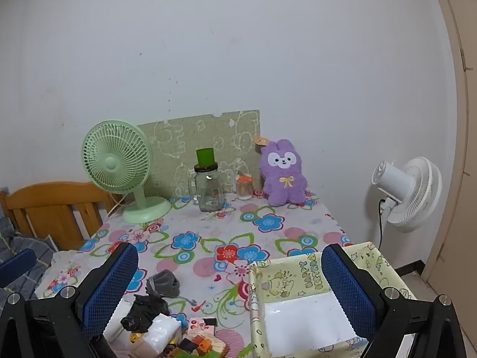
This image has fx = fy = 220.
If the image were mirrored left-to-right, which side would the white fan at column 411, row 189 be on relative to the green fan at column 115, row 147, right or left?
left
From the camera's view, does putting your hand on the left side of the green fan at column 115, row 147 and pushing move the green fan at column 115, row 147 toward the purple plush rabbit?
yes
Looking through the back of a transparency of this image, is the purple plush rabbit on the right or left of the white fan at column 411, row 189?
right
